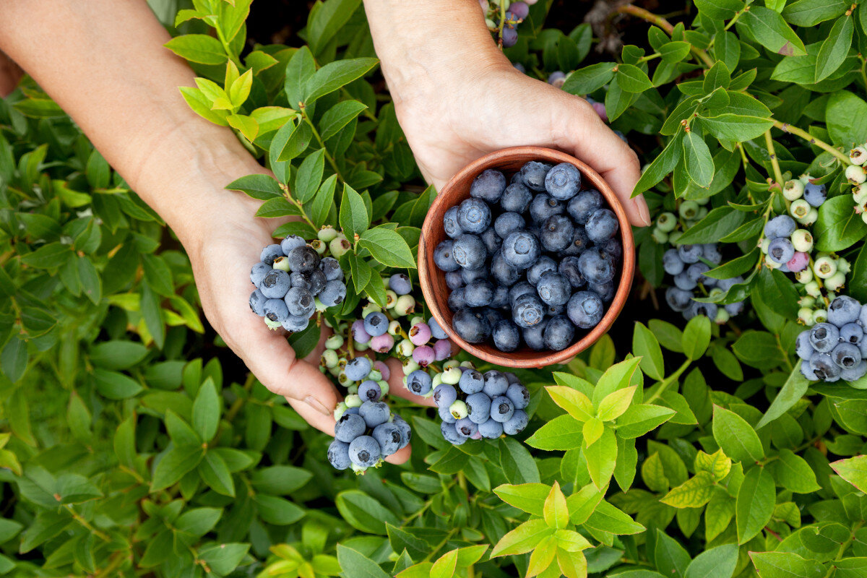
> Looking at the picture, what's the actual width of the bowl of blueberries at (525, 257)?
Roughly 4.6 inches.
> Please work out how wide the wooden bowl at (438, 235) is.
The wooden bowl at (438, 235): about 4.6 inches.
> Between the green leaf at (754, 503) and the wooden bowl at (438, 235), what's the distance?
Looks like 8.5 inches.
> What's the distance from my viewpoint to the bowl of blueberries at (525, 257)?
15.9 inches.
